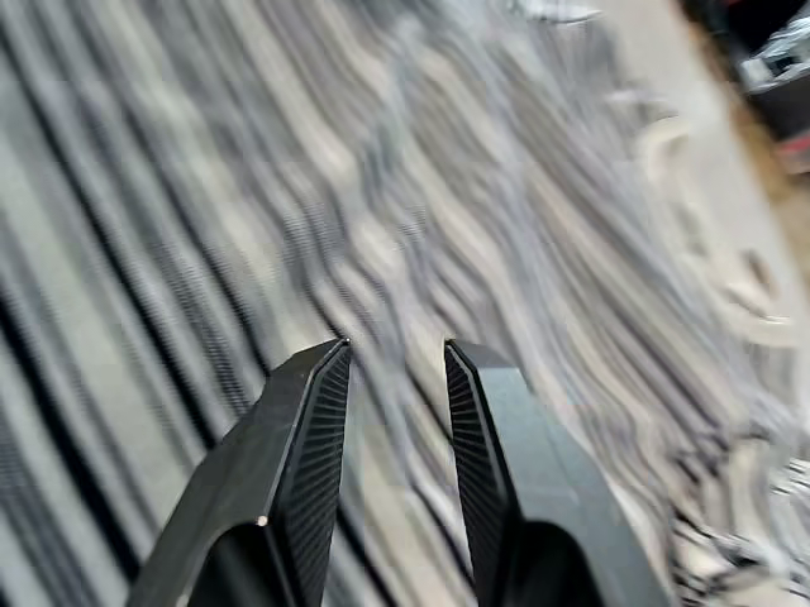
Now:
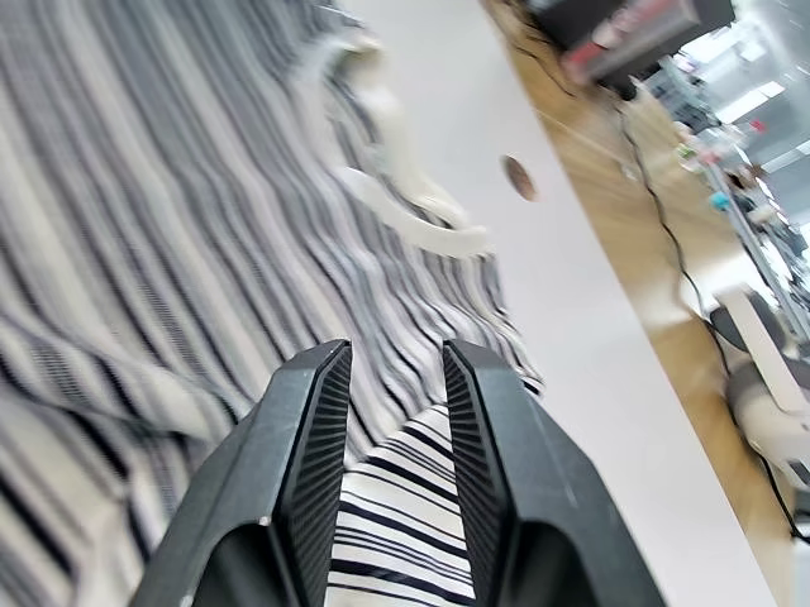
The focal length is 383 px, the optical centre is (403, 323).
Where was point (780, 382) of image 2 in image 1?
out of view
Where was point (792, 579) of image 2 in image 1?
out of view
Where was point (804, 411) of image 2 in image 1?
out of view
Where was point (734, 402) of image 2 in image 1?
out of view
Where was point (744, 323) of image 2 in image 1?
out of view
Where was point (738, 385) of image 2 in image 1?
out of view
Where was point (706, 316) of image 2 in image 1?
out of view
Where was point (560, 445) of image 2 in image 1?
on the gripper
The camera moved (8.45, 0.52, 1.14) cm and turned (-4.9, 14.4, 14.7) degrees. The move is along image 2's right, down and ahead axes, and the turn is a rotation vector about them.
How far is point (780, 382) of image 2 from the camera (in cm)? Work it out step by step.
Same point in image 1: out of view, so can't triangulate
Estimated depth ≈ 46.5 cm
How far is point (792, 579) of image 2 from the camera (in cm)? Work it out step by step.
Same point in image 1: out of view, so can't triangulate
Estimated depth ≈ 42.0 cm
